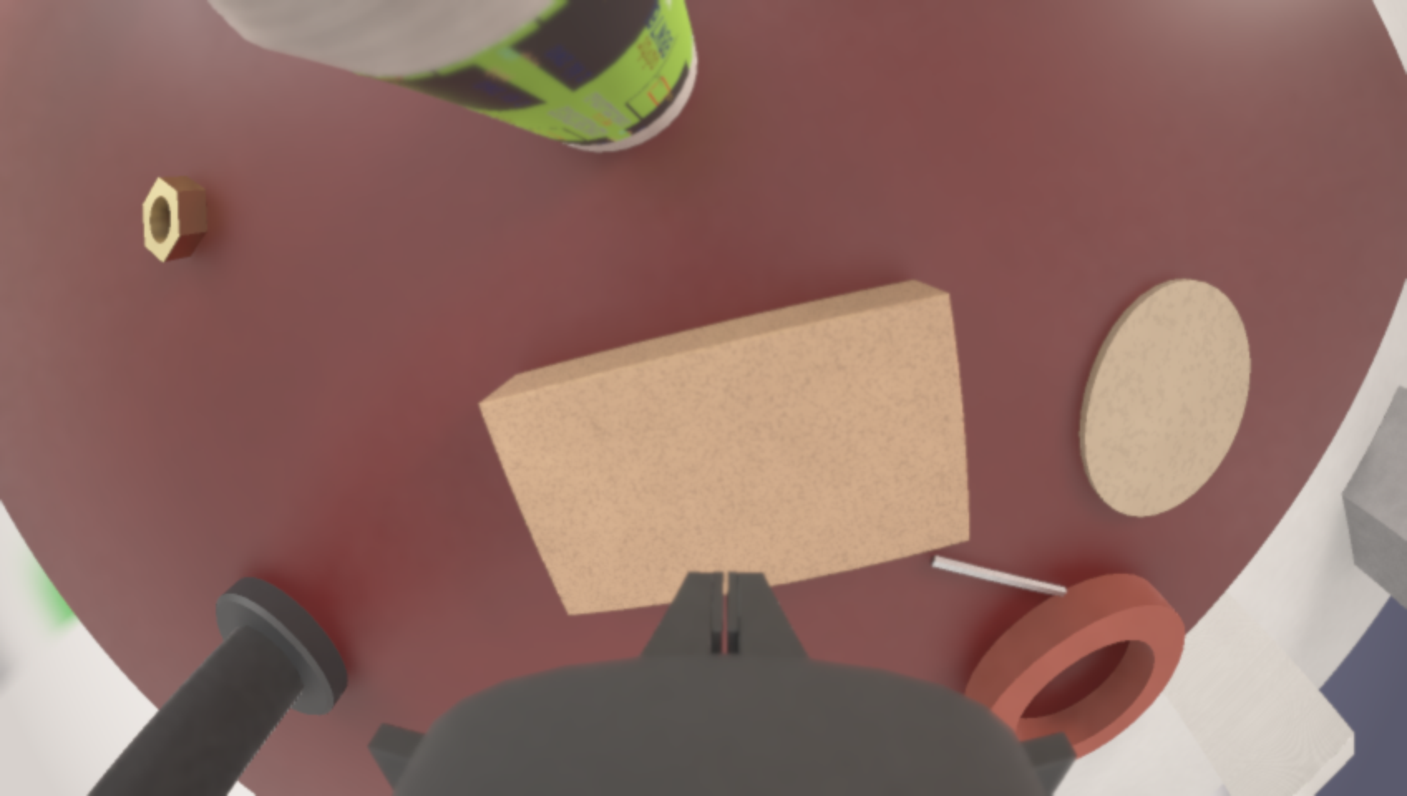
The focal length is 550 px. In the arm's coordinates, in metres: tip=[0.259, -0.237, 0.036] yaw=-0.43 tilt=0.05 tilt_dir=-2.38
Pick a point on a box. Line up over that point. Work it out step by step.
Box: at (742, 448)
Spot straight below the gripper: (728, 504)
Error right in the image ~ 0.004 m
Error up in the image ~ 0.017 m
Image right, in the arm's axes = (cos(yaw), sin(yaw)) = (cos(-0.43), sin(-0.43)) = (0.909, -0.417)
Image up, in the arm's axes = (-sin(yaw), cos(yaw)) = (0.417, 0.909)
Move = error right * image right + error up * image up = 0.004 * (0.909, -0.417) + 0.017 * (0.417, 0.909) = (0.011, 0.014) m
Goal = tip + move = (0.259, -0.237) + (0.011, 0.014) = (0.270, -0.223) m
Distance to move = sqrt(0.011**2 + 0.014**2) = 0.018 m
Lined up before the move (within 0.02 m)? 0.018 < 0.02, so yes
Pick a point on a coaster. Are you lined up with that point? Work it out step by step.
Coaster: at (1163, 397)
Spot straight below the gripper: (728, 504)
Error right in the image ~ 0.165 m
Error up in the image ~ 0.024 m
Image right, in the arm's axes = (cos(yaw), sin(yaw)) = (cos(-0.43), sin(-0.43)) = (0.909, -0.417)
Image up, in the arm's axes = (-sin(yaw), cos(yaw)) = (0.417, 0.909)
Move = error right * image right + error up * image up = 0.165 * (0.909, -0.417) + 0.024 * (0.417, 0.909) = (0.160, -0.047) m
Goal = tip + move = (0.259, -0.237) + (0.160, -0.047) = (0.419, -0.284) m
Distance to move = sqrt(0.160**2 + (-0.047)**2) = 0.167 m
Lined up (within 0.02 m)? 0.167 >= 0.02, so no
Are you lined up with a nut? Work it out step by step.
Nut: at (183, 218)
Spot straight below the gripper: (728, 504)
Error right in the image ~ -0.219 m
Error up in the image ~ 0.102 m
Image right, in the arm's axes = (cos(yaw), sin(yaw)) = (cos(-0.43), sin(-0.43)) = (0.909, -0.417)
Image up, in the arm's axes = (-sin(yaw), cos(yaw)) = (0.417, 0.909)
Move = error right * image right + error up * image up = -0.219 * (0.909, -0.417) + 0.102 * (0.417, 0.909) = (-0.157, 0.184) m
Goal = tip + move = (0.259, -0.237) + (-0.157, 0.184) = (0.102, -0.053) m
Distance to move = sqrt((-0.157)**2 + 0.184**2) = 0.242 m
Lined up (within 0.02 m)? 0.242 >= 0.02, so no
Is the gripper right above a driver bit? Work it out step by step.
Driver bit: at (996, 576)
Spot straight below the gripper: (728, 504)
Error right in the image ~ 0.104 m
Error up in the image ~ -0.049 m
Image right, in the arm's axes = (cos(yaw), sin(yaw)) = (cos(-0.43), sin(-0.43)) = (0.909, -0.417)
Image up, in the arm's axes = (-sin(yaw), cos(yaw)) = (0.417, 0.909)
Move = error right * image right + error up * image up = 0.104 * (0.909, -0.417) + (-0.049) * (0.417, 0.909) = (0.074, -0.088) m
Goal = tip + move = (0.259, -0.237) + (0.074, -0.088) = (0.333, -0.325) m
Distance to move = sqrt(0.074**2 + (-0.088)**2) = 0.115 m
Lined up (within 0.02 m)? 0.115 >= 0.02, so no
